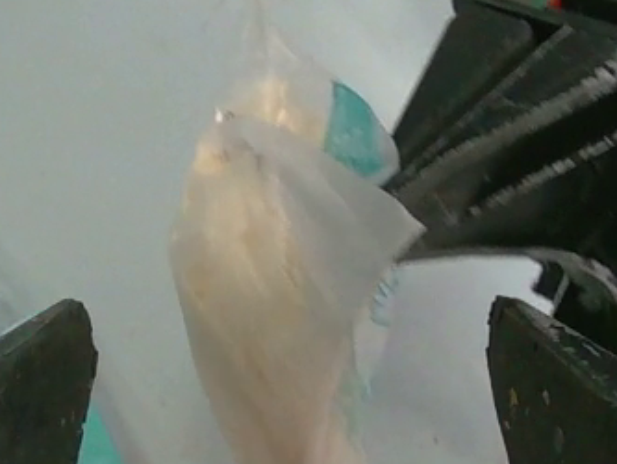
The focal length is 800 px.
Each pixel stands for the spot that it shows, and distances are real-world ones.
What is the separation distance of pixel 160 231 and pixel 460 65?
0.180 m

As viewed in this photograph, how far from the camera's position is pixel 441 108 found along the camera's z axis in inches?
7.81

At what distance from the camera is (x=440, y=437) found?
52.5 centimetres

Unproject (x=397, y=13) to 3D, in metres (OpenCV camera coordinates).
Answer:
(0.050, -0.123, 0.449)

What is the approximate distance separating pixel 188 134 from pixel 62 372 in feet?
0.768

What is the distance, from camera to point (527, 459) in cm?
12.5

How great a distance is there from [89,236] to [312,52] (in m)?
0.152

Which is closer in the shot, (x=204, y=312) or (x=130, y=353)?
(x=204, y=312)

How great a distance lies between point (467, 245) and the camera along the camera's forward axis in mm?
209

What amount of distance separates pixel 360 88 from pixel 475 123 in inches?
9.69

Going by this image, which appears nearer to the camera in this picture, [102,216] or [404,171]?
[404,171]

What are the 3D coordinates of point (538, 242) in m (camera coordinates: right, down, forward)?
(0.064, 0.003, 0.225)

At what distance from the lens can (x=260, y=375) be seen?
14.2 cm

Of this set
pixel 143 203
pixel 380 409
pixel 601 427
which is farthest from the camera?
pixel 380 409

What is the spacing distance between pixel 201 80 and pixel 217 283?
231mm

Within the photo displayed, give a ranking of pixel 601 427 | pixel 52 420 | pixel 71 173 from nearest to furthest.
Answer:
pixel 601 427 < pixel 52 420 < pixel 71 173

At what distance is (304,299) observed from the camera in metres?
0.135

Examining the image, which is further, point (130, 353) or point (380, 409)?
point (380, 409)

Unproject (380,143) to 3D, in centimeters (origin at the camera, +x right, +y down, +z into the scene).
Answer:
(1.5, -1.9, 17.1)

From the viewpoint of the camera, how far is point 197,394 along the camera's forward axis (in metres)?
0.372

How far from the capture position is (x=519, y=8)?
0.694 feet

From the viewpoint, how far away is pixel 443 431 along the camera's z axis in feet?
1.728

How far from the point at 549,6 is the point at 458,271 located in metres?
0.323
